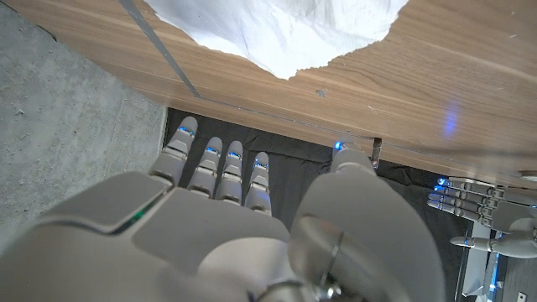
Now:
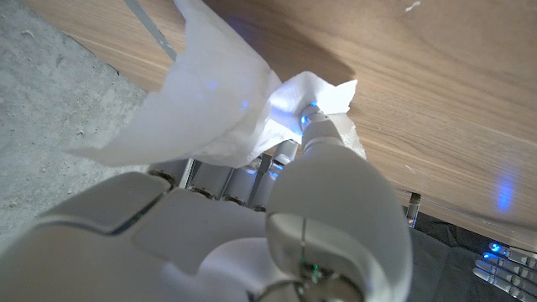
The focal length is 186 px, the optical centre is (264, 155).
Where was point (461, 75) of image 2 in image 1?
out of view
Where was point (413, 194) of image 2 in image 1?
[375, 139]
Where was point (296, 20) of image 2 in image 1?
out of view
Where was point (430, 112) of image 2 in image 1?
[386, 35]
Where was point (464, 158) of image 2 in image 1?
[414, 85]
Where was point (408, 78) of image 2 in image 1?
out of view
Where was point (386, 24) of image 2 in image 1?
out of view
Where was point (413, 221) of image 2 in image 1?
[376, 163]
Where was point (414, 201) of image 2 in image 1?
[376, 145]
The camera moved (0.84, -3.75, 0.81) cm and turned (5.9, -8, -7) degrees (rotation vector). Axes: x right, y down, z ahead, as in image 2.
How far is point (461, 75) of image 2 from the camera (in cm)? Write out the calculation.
In image 1: out of view, so can't triangulate
Depth by eye ~ 11.4 cm
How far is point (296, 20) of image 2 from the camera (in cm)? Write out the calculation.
In image 1: out of view, so can't triangulate
Depth by eye ~ 12.0 cm
